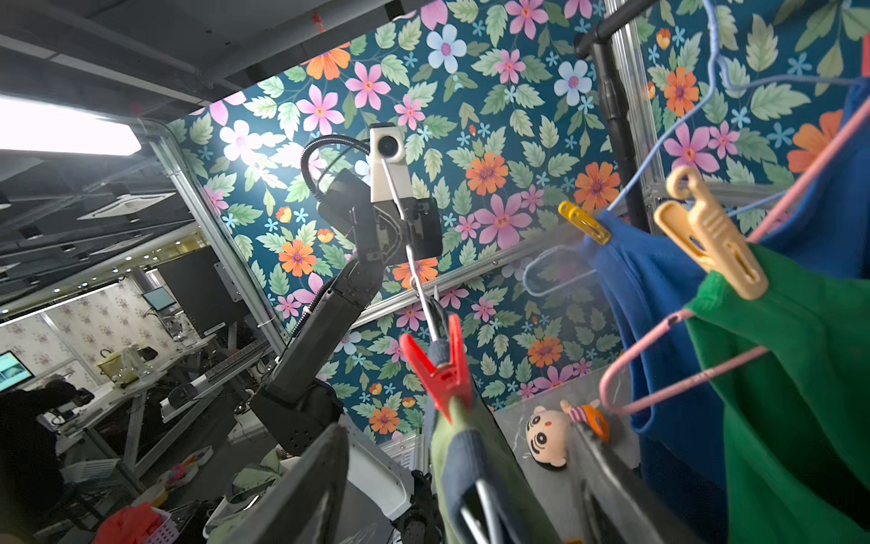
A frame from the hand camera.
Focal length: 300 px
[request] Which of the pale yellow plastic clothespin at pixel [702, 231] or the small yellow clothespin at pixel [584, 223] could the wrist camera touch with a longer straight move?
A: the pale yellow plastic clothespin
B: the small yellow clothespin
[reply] B
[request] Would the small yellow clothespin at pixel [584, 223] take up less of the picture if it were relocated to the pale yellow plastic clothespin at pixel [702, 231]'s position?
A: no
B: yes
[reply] A
